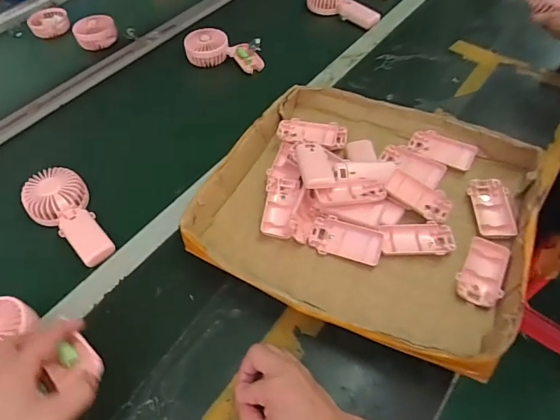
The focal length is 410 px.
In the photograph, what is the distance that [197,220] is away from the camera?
0.556 m

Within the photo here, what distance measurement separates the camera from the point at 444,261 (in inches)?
21.09

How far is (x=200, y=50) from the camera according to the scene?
792 mm

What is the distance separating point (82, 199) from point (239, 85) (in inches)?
16.44

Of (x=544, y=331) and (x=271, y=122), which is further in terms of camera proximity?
(x=544, y=331)

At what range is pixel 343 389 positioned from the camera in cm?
46.0

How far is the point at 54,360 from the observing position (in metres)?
0.403

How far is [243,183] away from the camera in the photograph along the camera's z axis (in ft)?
2.075

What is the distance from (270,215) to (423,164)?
9.73 inches

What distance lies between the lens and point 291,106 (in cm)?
70.1

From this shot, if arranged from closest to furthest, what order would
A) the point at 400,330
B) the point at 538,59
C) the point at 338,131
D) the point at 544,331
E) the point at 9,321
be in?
the point at 9,321
the point at 400,330
the point at 338,131
the point at 538,59
the point at 544,331

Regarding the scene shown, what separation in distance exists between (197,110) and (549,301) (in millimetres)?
1134

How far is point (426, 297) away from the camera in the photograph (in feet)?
1.664

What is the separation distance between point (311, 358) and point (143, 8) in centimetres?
91.4

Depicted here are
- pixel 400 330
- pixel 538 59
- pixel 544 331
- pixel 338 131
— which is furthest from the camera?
pixel 544 331

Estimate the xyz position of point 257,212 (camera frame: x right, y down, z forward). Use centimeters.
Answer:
(-3.2, 0.4, 59.3)

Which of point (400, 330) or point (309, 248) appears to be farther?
point (309, 248)

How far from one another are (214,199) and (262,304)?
6.57 inches

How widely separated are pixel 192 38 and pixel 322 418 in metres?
0.693

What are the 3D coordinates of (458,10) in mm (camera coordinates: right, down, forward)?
(389, -434, 918)

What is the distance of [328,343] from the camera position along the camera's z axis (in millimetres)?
490

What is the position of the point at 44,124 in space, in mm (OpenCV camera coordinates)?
(-439, -158, 756)

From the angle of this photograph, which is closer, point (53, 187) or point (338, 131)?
point (53, 187)
